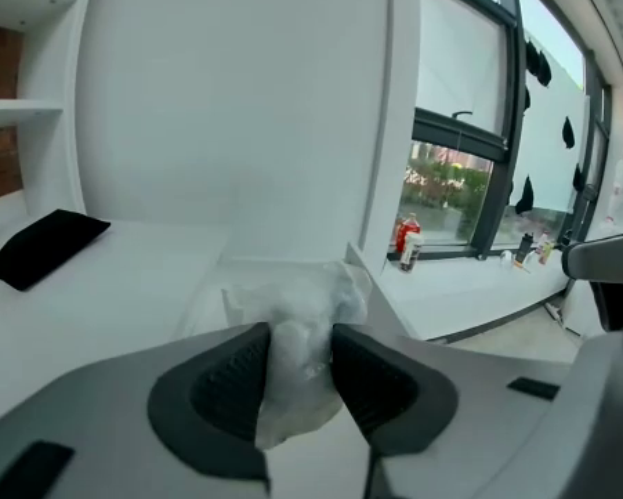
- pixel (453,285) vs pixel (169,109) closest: pixel (169,109)
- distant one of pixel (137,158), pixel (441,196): pixel (441,196)
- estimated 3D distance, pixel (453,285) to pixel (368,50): 40.4 in
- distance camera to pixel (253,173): 19.3 in
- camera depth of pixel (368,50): 15.3 in
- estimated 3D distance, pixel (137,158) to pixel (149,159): 1.5 in
